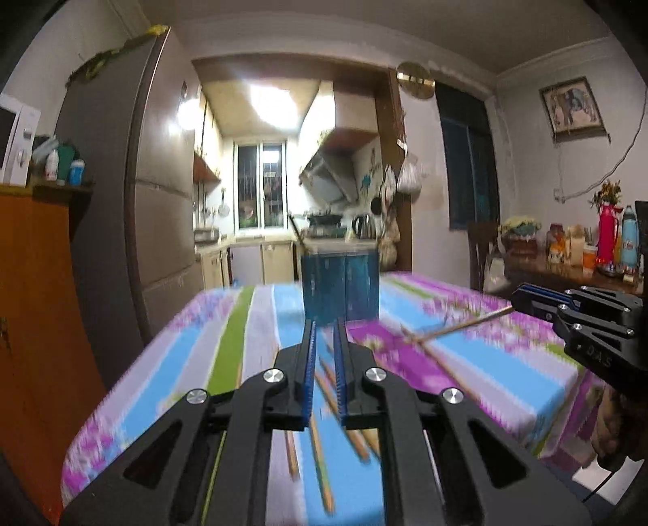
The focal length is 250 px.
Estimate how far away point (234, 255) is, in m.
2.959
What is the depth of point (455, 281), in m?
1.721
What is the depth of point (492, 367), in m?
0.256
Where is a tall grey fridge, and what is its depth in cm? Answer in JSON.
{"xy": [161, 242], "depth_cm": 78.2}
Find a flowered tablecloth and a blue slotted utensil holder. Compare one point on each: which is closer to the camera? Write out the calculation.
Flowered tablecloth: pixel (506, 364), depth ≈ 25.3 cm
Blue slotted utensil holder: pixel (340, 291), depth ≈ 44.2 cm
Depths: 25.3 < 44.2
Closer to the camera: flowered tablecloth
